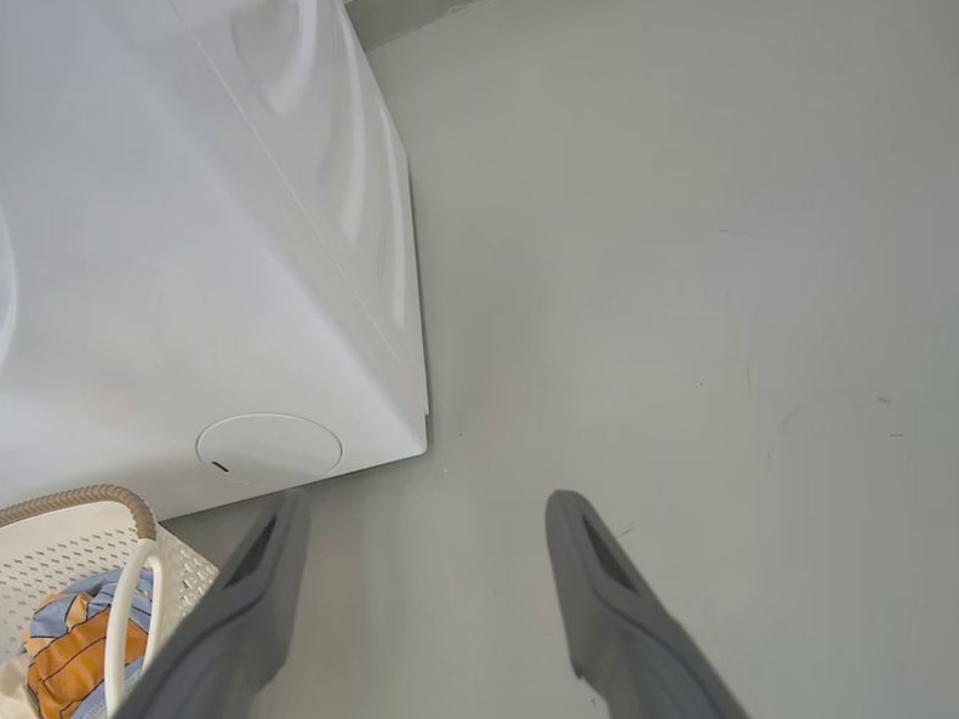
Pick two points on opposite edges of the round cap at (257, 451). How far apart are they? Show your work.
Actual size ≈ 10.8 cm
Opposite edges: (197, 451), (341, 451)
Size in pixels = 341 − 197 = 144 px
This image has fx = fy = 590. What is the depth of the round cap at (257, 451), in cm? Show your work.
Depth = focal length × actual size / size in pixels = 590 × 10.8 / 144 = 44.2 cm
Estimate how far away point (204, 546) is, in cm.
52.7
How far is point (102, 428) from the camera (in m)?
0.411
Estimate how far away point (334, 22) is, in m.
0.488
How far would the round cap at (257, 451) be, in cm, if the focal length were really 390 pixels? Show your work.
Depth = focal length × actual size / size in pixels = 390 × 10.8 / 144 = 29.2 cm
